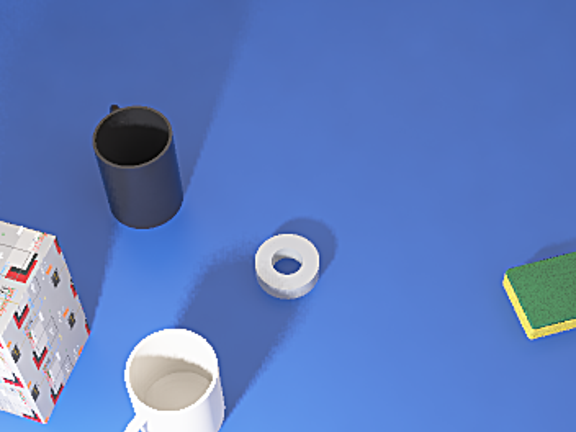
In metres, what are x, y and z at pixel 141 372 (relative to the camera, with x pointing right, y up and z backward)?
(-0.135, -0.143, -0.967)

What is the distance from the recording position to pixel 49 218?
3.675ft

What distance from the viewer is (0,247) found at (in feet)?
2.92

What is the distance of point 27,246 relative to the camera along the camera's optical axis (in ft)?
2.92

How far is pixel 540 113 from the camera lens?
1185 mm

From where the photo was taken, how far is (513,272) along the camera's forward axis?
103.8cm

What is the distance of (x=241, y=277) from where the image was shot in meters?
1.07

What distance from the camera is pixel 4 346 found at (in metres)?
0.86

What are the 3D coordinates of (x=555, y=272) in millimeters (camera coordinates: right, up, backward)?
(265, -55, -1037)

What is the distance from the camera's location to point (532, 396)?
994mm

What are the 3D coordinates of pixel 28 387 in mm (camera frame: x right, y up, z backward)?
(-229, -150, -925)

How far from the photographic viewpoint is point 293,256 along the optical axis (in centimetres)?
108.0
